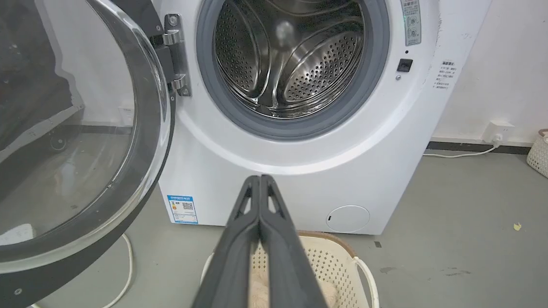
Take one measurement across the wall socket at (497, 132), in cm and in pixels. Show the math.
Real span ≈ 10.8 cm
Endpoints: (486, 127), (508, 138)
Span in the image = √((508 − 486)² + (138 − 127)²) = 25 px
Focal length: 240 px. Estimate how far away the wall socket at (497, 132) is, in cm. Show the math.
Depth = focal length × real span ÷ span in the image = 240 × 10.8 ÷ 25 = 103.7 cm
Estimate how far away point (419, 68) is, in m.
0.415
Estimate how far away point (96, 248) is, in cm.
34.6
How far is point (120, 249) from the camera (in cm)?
64.4
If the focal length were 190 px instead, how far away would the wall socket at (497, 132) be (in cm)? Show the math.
Depth = focal length × real span ÷ span in the image = 190 × 10.8 ÷ 25 = 82.1 cm
